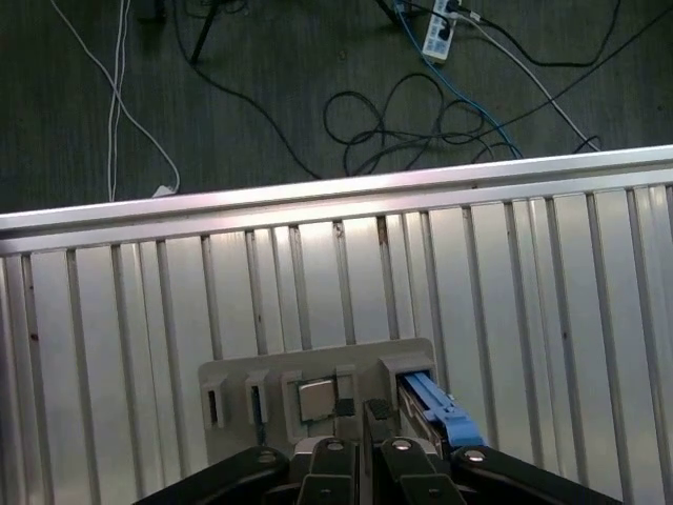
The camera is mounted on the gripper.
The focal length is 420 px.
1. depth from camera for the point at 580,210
39.0 cm.
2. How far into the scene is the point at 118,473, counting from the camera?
36.5 cm.
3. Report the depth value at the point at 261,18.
122.5 cm.
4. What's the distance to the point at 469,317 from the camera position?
38.2 cm.
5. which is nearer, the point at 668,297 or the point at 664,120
The point at 668,297.
